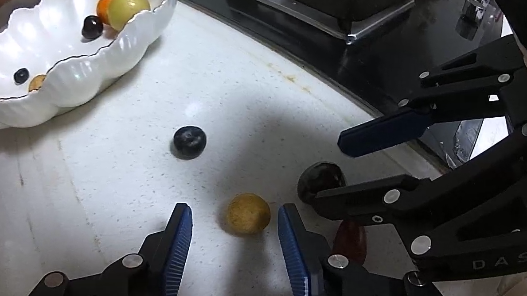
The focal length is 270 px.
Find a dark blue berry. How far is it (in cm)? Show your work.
Position in the image: (189, 141)
Edge pixels: (172, 142), (206, 142)
Size in pixels = 206 - 172 = 34 px
Real size ≈ 2.3 cm
Distance = focal length · real size / size in pixels = 270 · 2.3 / 34 = 18.3 cm
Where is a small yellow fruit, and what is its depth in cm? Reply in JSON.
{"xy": [248, 213], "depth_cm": 13.6}
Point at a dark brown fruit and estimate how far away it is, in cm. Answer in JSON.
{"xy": [321, 178], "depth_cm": 14.1}
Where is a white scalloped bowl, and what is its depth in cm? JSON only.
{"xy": [69, 79], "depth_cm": 15.7}
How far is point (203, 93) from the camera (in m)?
0.22
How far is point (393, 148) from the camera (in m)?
0.17
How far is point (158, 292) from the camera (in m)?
0.07
